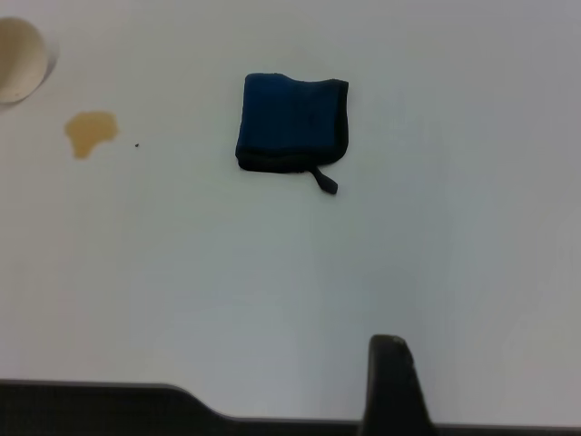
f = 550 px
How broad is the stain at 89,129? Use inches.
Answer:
The stain at 89,129 is approximately 2.1 in in width.
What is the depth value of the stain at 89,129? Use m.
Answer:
Looking through the camera, the stain at 89,129 is about 0.584 m away.
